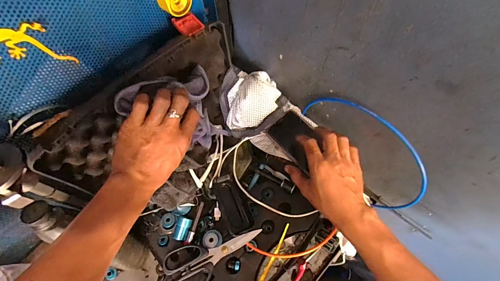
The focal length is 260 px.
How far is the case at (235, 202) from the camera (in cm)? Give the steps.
Edge pixels: (221, 177), (244, 232)
Actual span ≈ 11.4 cm
Span in the image = √((244 − 221)² + (232 − 177)²) = 60 px
Depth = focal length × actual span ÷ span in the image = 260 × 11.4 ÷ 60 = 49.4 cm
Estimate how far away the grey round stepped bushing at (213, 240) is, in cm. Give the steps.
Edge pixels: (202, 239), (222, 239)
Actual span ≈ 3.7 cm
Span in the image = 222 − 202 = 20 px
Depth = focal length × actual span ÷ span in the image = 260 × 3.7 ÷ 20 = 48.1 cm
